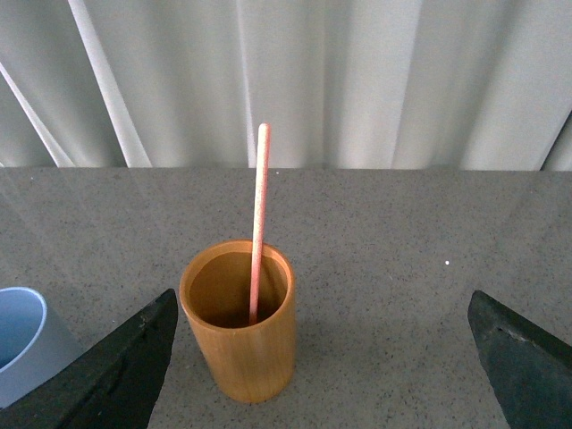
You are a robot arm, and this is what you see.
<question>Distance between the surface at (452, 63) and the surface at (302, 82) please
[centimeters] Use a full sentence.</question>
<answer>The surface at (452, 63) and the surface at (302, 82) sit about 18.9 cm from each other.</answer>
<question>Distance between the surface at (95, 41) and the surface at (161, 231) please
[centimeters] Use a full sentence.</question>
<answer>The surface at (95, 41) and the surface at (161, 231) sit about 24.0 cm from each other.</answer>
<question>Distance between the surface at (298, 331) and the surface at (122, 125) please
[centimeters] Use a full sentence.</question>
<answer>The surface at (298, 331) and the surface at (122, 125) sit about 38.3 cm from each other.</answer>
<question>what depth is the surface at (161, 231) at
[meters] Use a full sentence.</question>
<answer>The depth of the surface at (161, 231) is 0.466 m.</answer>
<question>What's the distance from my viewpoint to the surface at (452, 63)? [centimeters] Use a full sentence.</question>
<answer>In this image, the depth of the surface at (452, 63) is roughly 44.0 cm.</answer>
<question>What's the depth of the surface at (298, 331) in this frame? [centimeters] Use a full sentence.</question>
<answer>In camera coordinates, the surface at (298, 331) has a depth of 35.8 cm.</answer>
